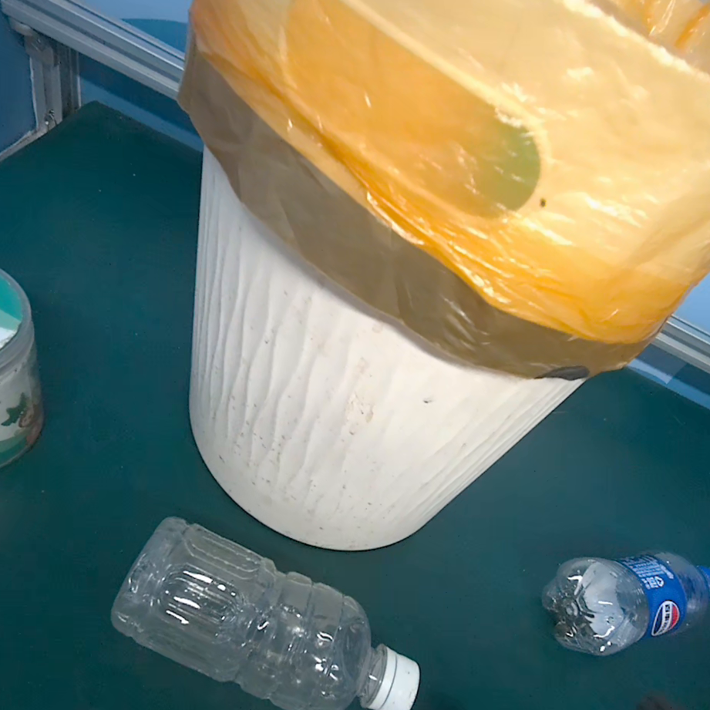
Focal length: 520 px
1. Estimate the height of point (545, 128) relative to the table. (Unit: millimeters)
269 millimetres
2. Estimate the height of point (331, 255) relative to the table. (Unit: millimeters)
207 millimetres
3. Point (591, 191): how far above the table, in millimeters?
260 millimetres
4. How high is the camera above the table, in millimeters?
312 millimetres
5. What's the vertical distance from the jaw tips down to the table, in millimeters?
212 millimetres
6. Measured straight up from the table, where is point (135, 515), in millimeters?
0 millimetres
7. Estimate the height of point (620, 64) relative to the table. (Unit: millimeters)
287 millimetres
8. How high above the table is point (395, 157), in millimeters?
244 millimetres
